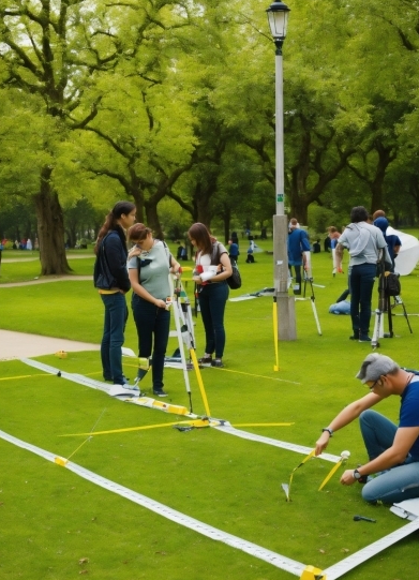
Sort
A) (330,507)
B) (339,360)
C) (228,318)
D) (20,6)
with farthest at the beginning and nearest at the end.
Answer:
(20,6)
(228,318)
(339,360)
(330,507)

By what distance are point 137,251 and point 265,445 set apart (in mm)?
2924

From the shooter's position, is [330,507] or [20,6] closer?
[330,507]

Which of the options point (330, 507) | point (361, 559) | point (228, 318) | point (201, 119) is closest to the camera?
point (361, 559)

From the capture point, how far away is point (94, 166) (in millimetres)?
32453

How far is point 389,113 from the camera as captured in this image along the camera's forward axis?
131 ft

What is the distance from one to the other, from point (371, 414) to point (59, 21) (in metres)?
28.8

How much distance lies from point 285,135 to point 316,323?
80.1ft

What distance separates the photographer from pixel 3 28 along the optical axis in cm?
2927

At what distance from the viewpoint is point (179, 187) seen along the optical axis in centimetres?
4688

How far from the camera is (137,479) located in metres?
6.63

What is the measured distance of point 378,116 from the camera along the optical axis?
129 ft

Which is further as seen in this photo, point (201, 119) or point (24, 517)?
point (201, 119)

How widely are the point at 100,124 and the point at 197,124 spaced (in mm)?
6533

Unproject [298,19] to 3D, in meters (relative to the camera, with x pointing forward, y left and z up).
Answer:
(35.30, -3.95, 11.98)

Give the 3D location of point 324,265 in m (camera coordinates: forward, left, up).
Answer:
(33.95, -4.82, 1.04)

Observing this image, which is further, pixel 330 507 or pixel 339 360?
pixel 339 360

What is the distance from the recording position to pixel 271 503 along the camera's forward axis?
19.6ft

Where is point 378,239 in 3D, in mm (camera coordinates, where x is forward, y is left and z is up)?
(12523, -2633, 783)

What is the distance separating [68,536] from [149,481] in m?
1.17

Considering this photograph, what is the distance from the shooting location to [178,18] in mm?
33689

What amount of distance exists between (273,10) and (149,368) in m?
6.40

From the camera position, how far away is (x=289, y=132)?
38.6 meters
